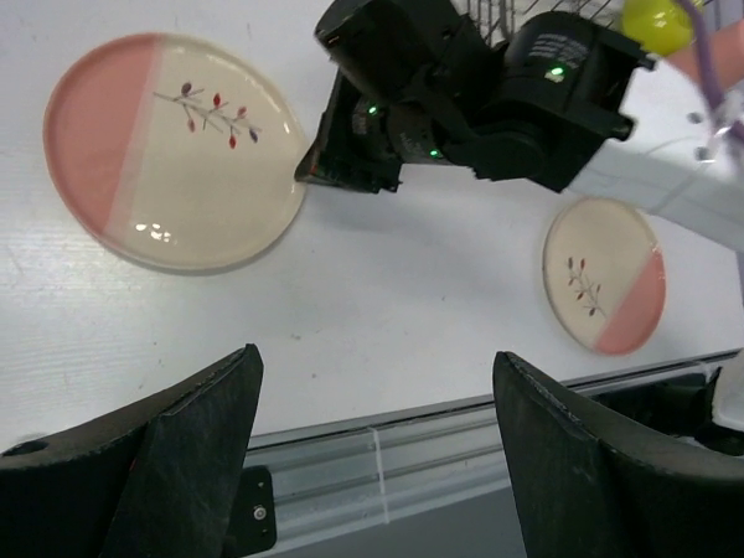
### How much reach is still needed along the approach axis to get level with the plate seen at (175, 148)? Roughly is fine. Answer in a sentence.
The remaining forward travel before the fingers are even with the plate seen at (175, 148) is 29 centimeters.

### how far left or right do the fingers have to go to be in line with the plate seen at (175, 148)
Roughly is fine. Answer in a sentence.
The off-center distance of the plate seen at (175, 148) from the gripper centerline is 19 centimeters to the left.

